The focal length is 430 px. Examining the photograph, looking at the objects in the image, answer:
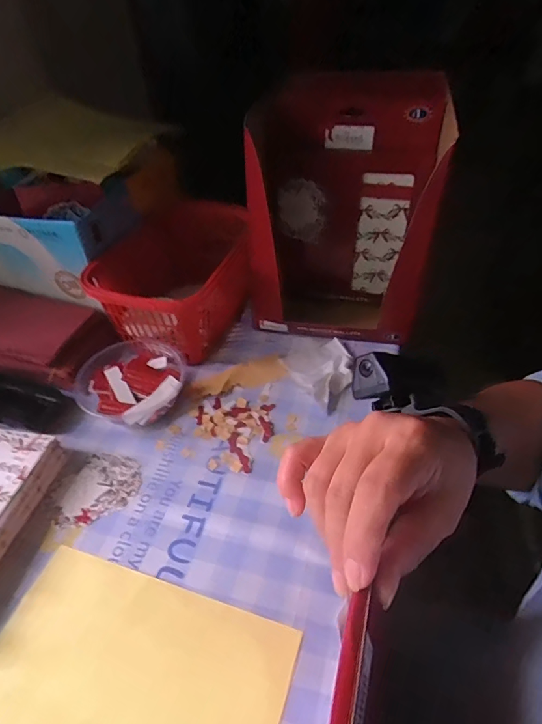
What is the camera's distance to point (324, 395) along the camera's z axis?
1.554 feet

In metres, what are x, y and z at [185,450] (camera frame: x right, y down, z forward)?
(-0.088, 0.091, 0.445)

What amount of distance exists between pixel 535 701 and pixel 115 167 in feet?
2.000

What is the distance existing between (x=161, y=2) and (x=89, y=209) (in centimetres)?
39.0

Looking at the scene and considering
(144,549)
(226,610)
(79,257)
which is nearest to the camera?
(226,610)

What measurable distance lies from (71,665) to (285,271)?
46.4cm

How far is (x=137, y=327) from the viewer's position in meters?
0.504

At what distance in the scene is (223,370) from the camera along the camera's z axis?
1.705 feet

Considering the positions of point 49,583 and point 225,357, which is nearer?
point 49,583

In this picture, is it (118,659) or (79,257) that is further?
(79,257)

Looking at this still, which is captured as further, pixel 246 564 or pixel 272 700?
pixel 246 564

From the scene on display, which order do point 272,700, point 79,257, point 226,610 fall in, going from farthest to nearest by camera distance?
1. point 79,257
2. point 226,610
3. point 272,700

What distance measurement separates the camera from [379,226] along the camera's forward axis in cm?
53.2

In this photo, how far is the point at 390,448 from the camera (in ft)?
0.672

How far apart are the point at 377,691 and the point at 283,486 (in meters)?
0.268

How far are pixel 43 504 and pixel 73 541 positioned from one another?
0.175 feet

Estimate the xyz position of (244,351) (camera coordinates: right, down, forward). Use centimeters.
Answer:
(-3.3, -1.3, 54.3)

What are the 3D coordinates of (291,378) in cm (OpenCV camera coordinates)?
(2.5, 1.9, 50.1)

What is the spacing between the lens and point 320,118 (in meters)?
0.510

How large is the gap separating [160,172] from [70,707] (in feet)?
1.898

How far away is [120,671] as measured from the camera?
1.015 feet

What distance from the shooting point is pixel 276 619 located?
328 mm

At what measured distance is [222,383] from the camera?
1.644 ft
